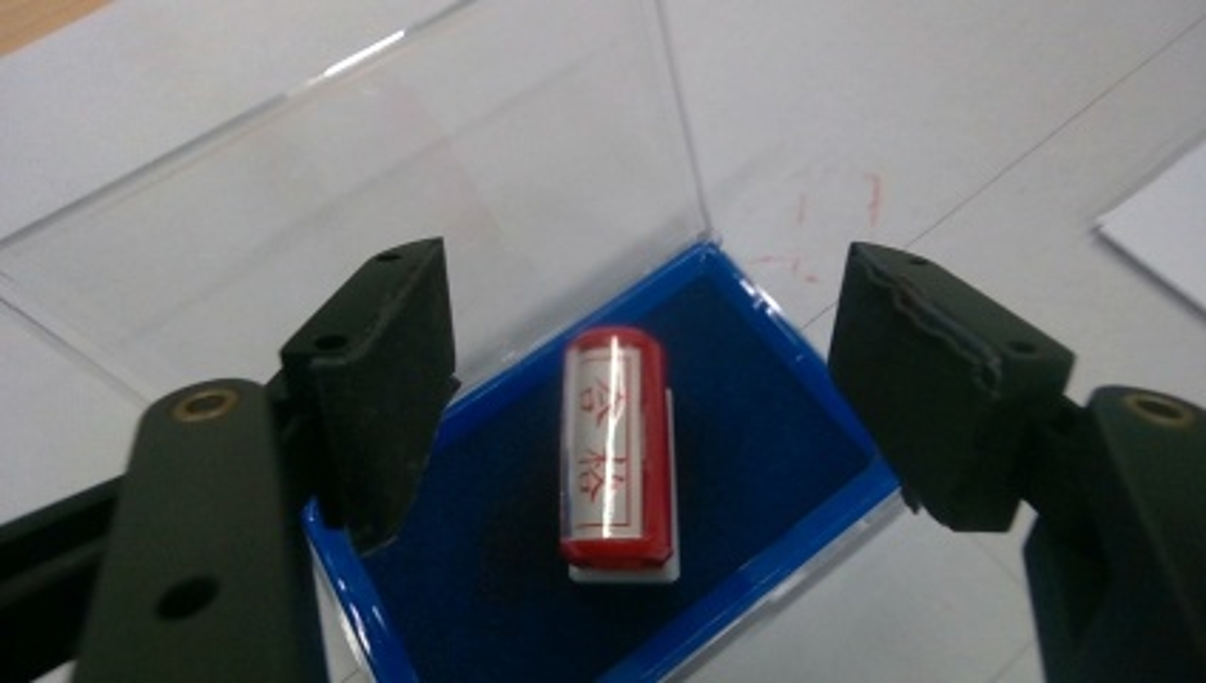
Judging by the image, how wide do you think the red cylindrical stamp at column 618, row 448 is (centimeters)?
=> Roughly 2.3 centimeters
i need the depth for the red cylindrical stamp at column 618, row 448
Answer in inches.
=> Roughly 5.0 inches
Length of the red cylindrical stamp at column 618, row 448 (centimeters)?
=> Roughly 5.3 centimeters
